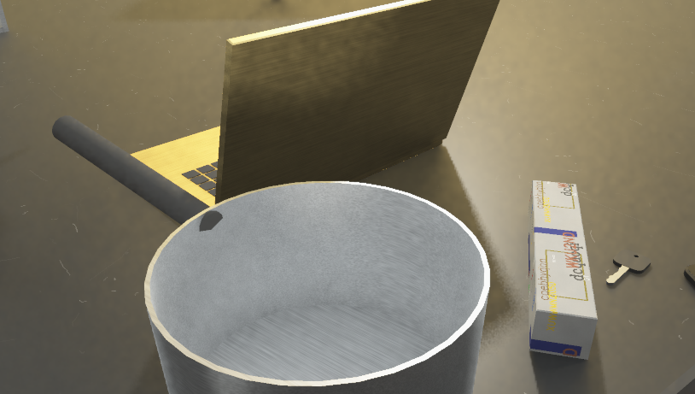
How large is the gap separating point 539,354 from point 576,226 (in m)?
0.133

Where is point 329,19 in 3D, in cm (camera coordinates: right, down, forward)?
(-1.4, -14.6, 50.1)

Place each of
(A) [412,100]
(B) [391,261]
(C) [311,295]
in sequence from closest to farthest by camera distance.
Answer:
(B) [391,261] < (C) [311,295] < (A) [412,100]

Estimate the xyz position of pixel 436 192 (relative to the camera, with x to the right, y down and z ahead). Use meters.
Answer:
(0.098, -0.005, 0.670)

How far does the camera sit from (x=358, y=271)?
48.0cm

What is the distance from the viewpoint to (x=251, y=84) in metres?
0.482

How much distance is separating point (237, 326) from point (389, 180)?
0.942 feet

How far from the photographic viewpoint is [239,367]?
0.438 m

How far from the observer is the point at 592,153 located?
75.1 centimetres

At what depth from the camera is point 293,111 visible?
538mm

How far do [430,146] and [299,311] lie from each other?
0.344 metres

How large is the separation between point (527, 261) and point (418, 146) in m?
0.236

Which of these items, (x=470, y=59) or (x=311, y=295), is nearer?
(x=311, y=295)

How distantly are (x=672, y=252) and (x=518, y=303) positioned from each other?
0.571 ft

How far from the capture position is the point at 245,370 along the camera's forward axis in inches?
17.16

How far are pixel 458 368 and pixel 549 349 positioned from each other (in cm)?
16.1

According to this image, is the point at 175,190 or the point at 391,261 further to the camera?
the point at 391,261

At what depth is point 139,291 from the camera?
20.61 inches

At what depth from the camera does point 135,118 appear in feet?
2.870

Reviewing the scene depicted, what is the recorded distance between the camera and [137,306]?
50.7 centimetres

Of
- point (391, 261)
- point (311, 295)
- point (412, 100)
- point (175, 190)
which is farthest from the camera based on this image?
point (412, 100)

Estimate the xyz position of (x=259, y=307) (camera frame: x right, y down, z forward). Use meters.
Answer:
(-0.069, 0.087, 0.479)
